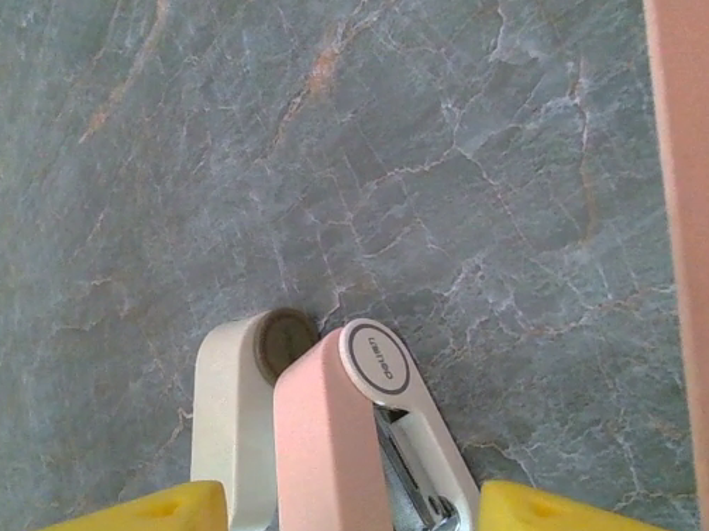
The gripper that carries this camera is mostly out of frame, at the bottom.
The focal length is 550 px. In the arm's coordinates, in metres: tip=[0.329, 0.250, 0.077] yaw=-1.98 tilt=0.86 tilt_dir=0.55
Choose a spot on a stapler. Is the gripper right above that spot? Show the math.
Stapler: pixel (331, 488)
Where the gripper would land: (516, 441)
Offset right in the image ≈ -0.020 m
Offset up in the image ≈ -0.006 m
Image right, in the arm's axes = (cos(yaw), sin(yaw)) = (cos(-1.98), sin(-1.98)) = (-0.398, -0.917)
Image up, in the arm's axes = (-sin(yaw), cos(yaw)) = (0.917, -0.398)
Move = offset right × image right + offset up × image up = -0.020 × (-0.398, -0.917) + (-0.006) × (0.917, -0.398) = (0.002, 0.021) m
Goal = tip + move = (0.329, 0.250) + (0.002, 0.021) = (0.331, 0.271) m
Distance to move = √(0.002² + 0.021²) = 0.021 m
Lined up (within 0.02 m)? 0.021 ≥ 0.02, so no
